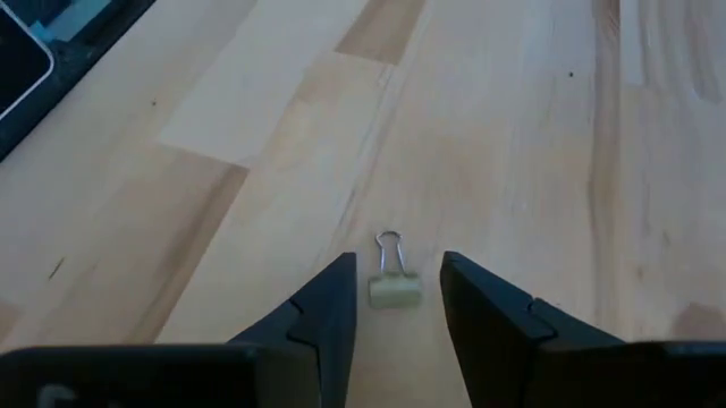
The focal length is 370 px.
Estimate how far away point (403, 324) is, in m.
0.11
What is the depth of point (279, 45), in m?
0.17
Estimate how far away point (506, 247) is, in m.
0.12
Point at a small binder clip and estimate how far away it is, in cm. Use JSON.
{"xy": [394, 291], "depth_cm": 11.3}
